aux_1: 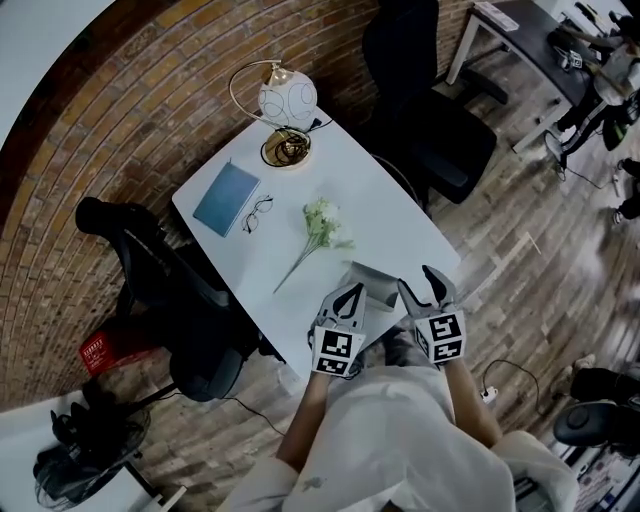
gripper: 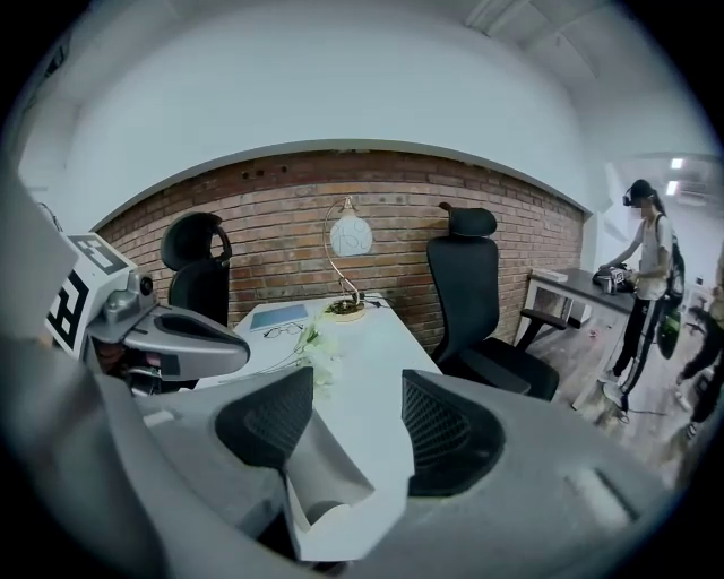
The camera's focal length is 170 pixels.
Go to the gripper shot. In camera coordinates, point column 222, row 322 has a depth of sixty-three centimetres.
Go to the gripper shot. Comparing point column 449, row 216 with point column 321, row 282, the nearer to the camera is point column 449, row 216.
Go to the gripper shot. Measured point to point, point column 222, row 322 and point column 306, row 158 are eighty-three centimetres apart.
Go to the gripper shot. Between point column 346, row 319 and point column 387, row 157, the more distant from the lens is point column 387, row 157.
